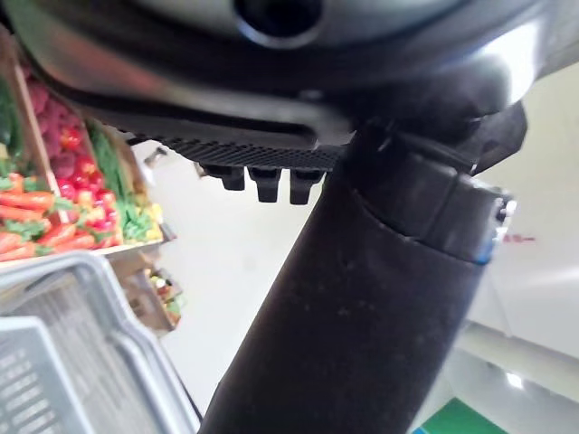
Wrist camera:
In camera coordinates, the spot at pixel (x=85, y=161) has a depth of 97.5cm.
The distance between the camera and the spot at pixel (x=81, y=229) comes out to 74.5cm.
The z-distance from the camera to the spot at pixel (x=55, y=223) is 68.4cm.
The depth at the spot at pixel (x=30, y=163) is 70.3cm.
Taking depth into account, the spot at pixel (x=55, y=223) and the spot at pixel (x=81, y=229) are 6.5cm apart.
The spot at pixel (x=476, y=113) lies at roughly 5.2cm from the camera.
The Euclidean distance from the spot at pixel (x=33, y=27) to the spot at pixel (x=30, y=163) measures 95.3cm.
